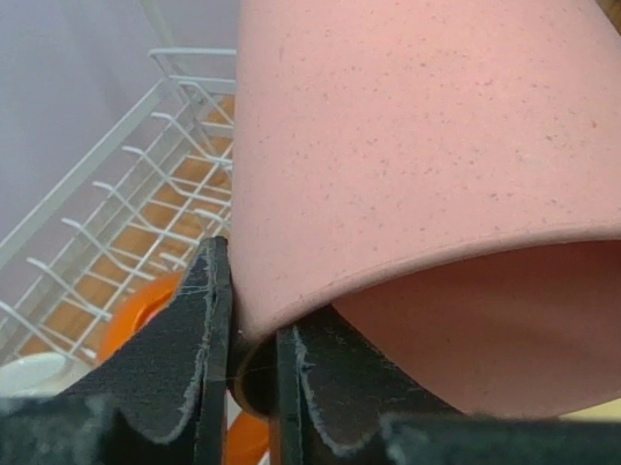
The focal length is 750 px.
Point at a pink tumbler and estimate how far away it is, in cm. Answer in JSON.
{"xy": [481, 199], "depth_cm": 9.3}
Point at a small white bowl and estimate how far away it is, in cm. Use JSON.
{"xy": [35, 375], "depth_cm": 42.6}
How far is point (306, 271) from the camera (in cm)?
10.0
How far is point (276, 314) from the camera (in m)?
0.102
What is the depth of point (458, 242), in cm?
9.1
